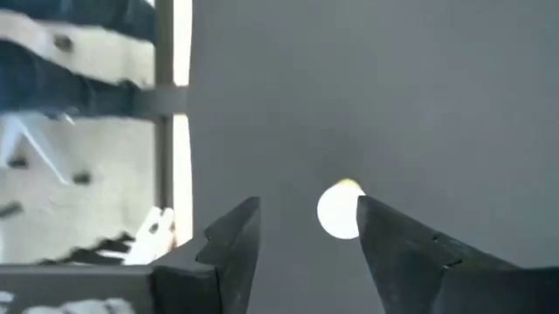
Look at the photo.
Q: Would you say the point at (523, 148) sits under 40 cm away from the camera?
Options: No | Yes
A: Yes
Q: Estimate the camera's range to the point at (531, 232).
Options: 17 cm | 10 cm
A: 17 cm
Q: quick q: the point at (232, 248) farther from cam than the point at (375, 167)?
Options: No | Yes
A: No
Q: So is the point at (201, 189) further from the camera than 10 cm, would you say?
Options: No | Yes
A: Yes
